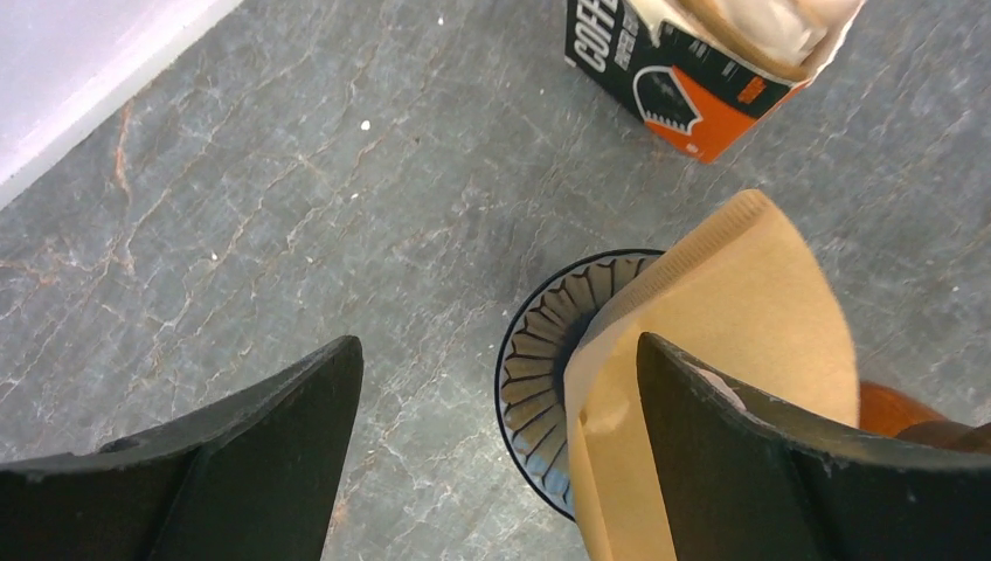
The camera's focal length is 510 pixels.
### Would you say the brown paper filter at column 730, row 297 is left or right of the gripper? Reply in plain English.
To bring the tool in line with the brown paper filter at column 730, row 297, nudge it right.

